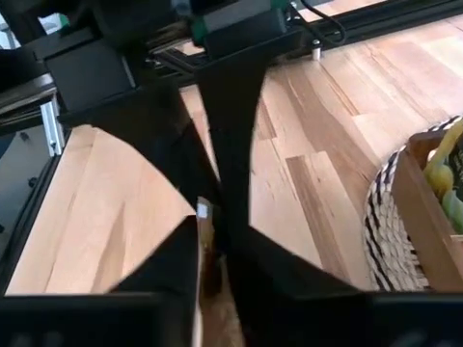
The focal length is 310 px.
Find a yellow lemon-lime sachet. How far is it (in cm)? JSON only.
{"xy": [455, 172], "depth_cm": 20.2}
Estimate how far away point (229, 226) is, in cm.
9.7
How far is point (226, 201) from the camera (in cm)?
11.4
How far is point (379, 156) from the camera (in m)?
0.316
